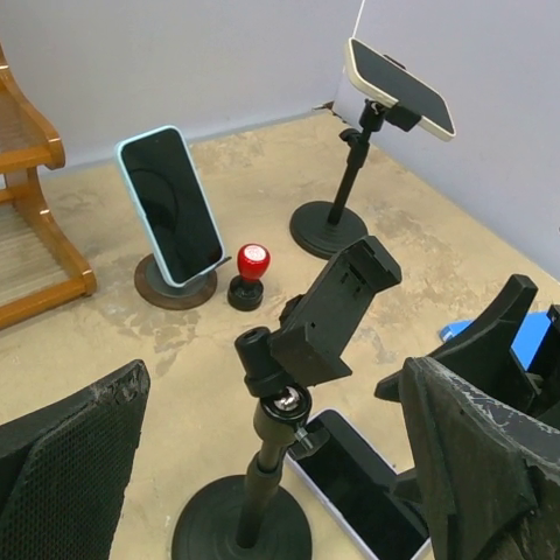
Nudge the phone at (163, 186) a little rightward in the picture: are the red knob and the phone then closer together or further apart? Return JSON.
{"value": "closer together"}

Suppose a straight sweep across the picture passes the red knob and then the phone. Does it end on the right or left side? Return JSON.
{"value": "left"}

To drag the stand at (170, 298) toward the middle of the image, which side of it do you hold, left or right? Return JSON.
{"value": "right"}

